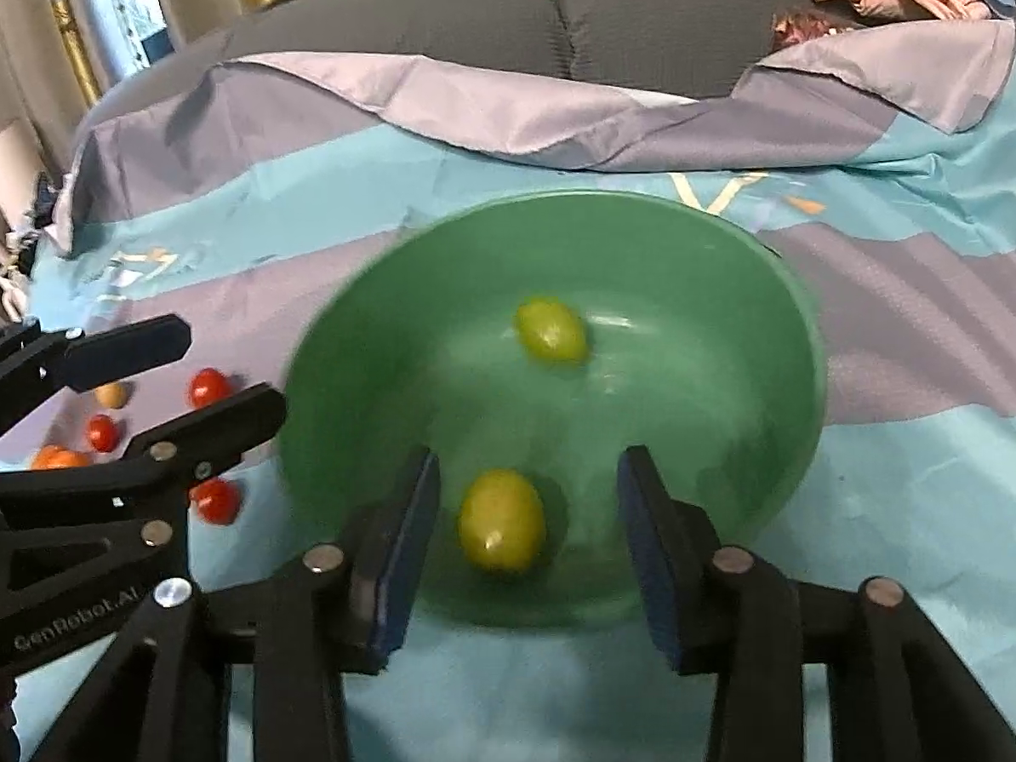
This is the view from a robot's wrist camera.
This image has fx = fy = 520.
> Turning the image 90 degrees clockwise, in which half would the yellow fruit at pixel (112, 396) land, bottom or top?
top
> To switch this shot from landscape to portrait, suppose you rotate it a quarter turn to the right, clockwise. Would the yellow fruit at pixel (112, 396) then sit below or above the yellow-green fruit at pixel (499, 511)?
above
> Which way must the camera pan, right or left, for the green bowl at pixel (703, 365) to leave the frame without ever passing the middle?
left
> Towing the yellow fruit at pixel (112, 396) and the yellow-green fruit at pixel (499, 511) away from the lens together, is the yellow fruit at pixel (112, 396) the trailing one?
no
